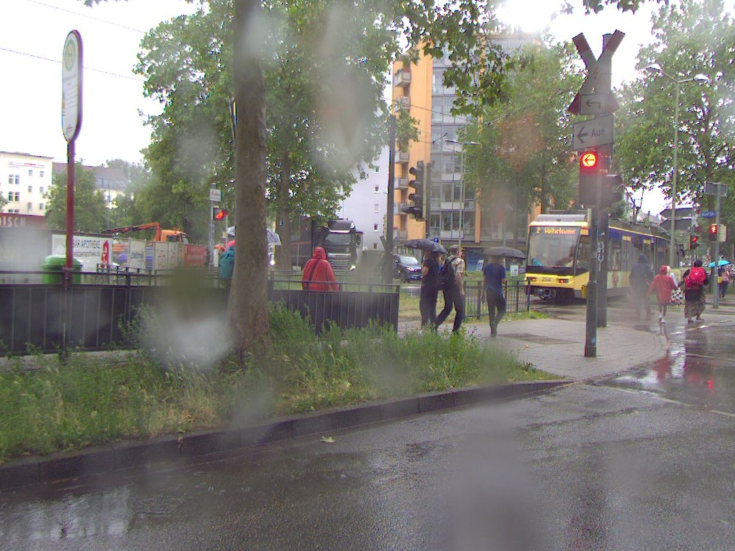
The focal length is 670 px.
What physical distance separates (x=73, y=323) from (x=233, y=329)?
6.28 ft

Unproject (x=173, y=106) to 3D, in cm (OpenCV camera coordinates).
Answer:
(-749, -626, 2541)

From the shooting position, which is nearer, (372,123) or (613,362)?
(613,362)

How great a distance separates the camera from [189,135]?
95.8ft

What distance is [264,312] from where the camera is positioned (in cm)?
756

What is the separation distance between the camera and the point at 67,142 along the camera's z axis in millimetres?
7241

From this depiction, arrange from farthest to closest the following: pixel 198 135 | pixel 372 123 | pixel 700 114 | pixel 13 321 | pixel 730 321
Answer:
1. pixel 700 114
2. pixel 372 123
3. pixel 198 135
4. pixel 730 321
5. pixel 13 321

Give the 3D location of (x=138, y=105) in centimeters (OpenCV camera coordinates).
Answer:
(-897, -637, 2565)

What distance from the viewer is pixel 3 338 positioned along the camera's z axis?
6.73m

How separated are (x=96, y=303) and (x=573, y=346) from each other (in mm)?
7601

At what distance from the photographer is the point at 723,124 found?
3684 cm

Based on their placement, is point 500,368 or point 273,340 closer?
point 273,340

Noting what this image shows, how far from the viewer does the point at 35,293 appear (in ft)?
22.9

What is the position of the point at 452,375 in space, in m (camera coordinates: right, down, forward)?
(0.99, 1.12, 7.93)

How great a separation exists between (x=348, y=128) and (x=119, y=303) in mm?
23307

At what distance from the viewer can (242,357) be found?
673cm

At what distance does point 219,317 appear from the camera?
7.09 meters

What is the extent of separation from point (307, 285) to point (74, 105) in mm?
4041

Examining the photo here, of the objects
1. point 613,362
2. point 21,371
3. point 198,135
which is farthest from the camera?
point 198,135

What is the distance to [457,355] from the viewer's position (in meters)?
8.95

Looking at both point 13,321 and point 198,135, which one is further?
point 198,135

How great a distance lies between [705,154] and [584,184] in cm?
3364

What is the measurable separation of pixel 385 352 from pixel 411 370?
126cm
